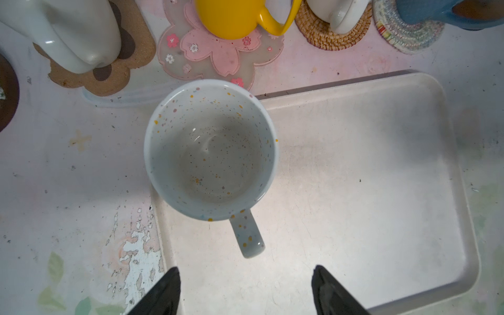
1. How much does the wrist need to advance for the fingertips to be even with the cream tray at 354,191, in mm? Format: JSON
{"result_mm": 125}
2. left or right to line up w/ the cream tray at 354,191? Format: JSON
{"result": "right"}
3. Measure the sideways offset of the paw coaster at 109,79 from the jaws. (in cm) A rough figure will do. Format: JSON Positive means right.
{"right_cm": -16}
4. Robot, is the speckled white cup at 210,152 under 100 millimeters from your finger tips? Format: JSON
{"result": false}
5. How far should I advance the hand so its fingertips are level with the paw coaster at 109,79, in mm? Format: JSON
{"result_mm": 159}
